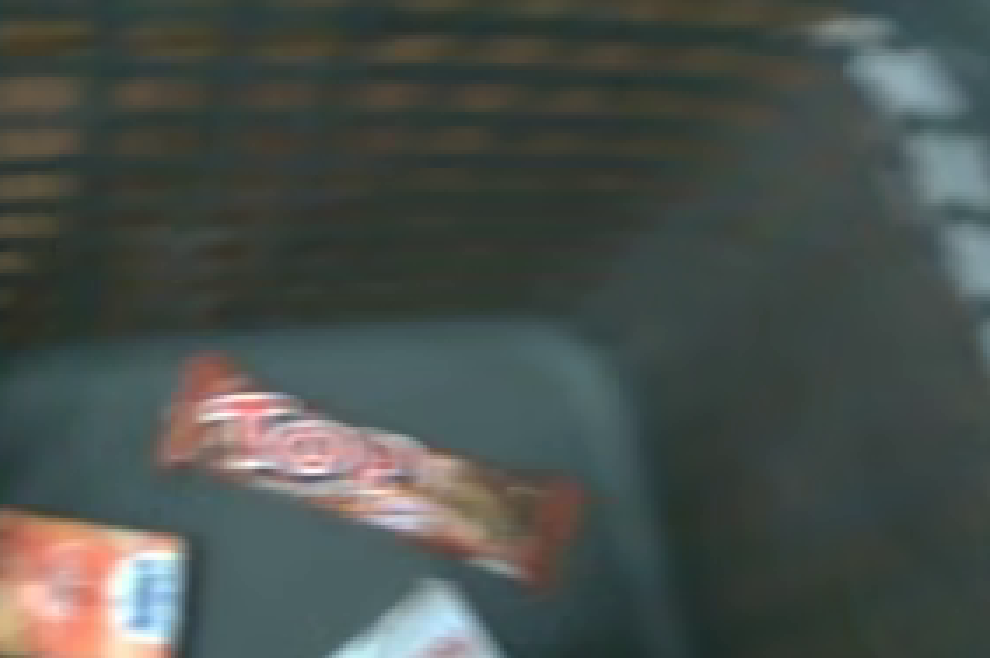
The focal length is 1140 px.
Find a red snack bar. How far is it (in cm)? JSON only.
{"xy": [491, 516], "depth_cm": 49.5}
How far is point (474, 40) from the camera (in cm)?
34.7
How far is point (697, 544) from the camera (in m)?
0.50
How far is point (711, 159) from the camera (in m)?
0.44
